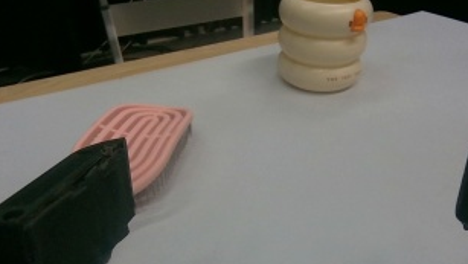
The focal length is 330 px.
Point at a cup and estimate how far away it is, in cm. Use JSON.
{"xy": [325, 12], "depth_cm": 33.3}
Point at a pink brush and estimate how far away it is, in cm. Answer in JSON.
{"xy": [154, 127], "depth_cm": 27.2}
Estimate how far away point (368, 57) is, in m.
0.479
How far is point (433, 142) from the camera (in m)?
0.313
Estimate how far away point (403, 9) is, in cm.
109.5
